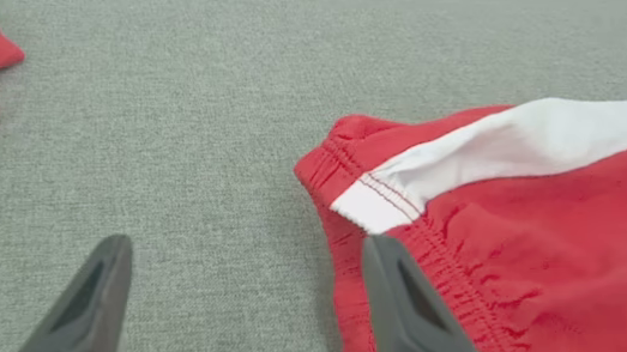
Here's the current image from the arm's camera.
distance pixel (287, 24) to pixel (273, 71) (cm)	5.1
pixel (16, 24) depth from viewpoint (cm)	27.0
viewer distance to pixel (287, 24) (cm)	31.6
